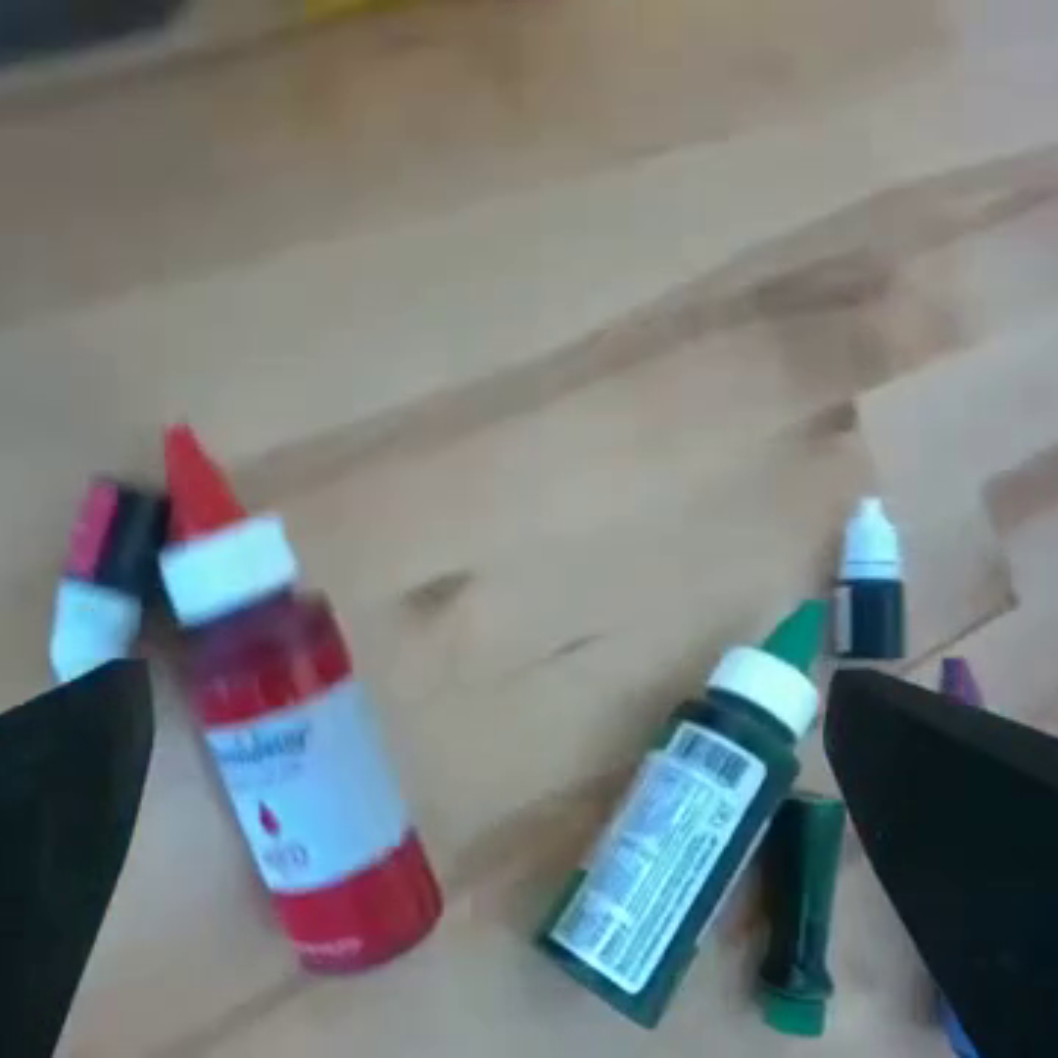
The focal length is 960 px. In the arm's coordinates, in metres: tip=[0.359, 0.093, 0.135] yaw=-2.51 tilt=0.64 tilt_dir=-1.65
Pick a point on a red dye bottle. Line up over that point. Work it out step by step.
Red dye bottle: at (286, 715)
Spot straight below the gripper: (263, 682)
Error right in the picture ≈ 0.004 m
Error up in the picture ≈ -0.007 m
Picture right, in the arm's axes = (cos(yaw), sin(yaw)) = (cos(-2.51), sin(-2.51)) = (-0.807, -0.590)
Picture up, in the arm's axes = (-sin(yaw), cos(yaw)) = (0.590, -0.807)
Move = error right · picture right + error up · picture up = 0.004 · (-0.807, -0.590) + (-0.007) · (0.590, -0.807) = (-0.007, 0.003) m
Target = tip + move = (0.359, 0.093) + (-0.007, 0.003) = (0.352, 0.096) m
Length of the move = √((-0.007)² + 0.003²) = 0.008 m
Lined up to begin with (within 0.02 m)? 0.008 < 0.02, so yes
